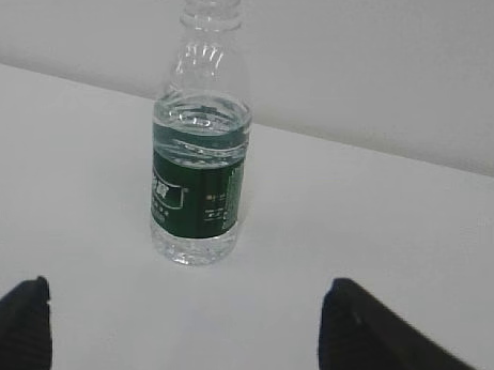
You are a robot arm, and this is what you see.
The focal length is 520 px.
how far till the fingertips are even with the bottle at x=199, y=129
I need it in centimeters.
18.7 centimeters

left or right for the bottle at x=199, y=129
Right

